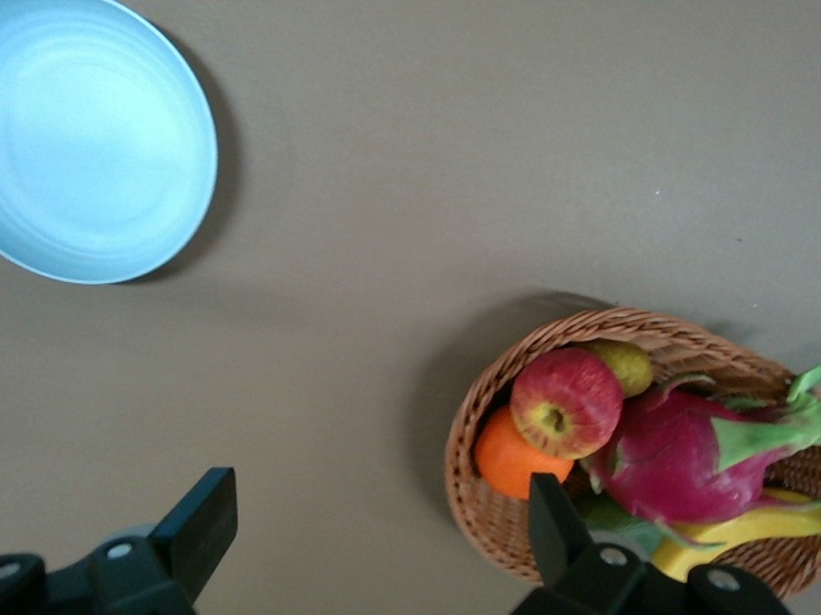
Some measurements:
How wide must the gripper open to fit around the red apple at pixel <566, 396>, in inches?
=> 2.7 inches.
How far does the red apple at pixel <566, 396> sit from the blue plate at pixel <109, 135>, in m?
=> 0.369 meters.
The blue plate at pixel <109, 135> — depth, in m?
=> 0.359 meters.
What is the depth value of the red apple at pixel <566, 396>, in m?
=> 0.311 meters.
